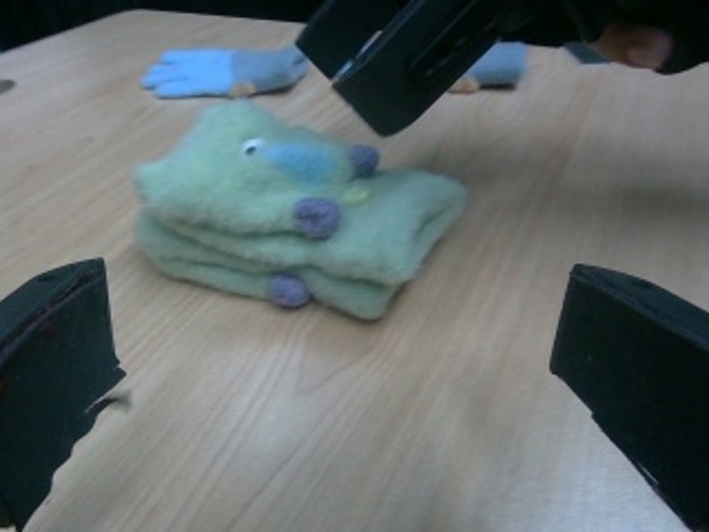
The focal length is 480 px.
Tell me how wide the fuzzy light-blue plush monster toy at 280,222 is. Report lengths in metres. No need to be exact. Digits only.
0.06
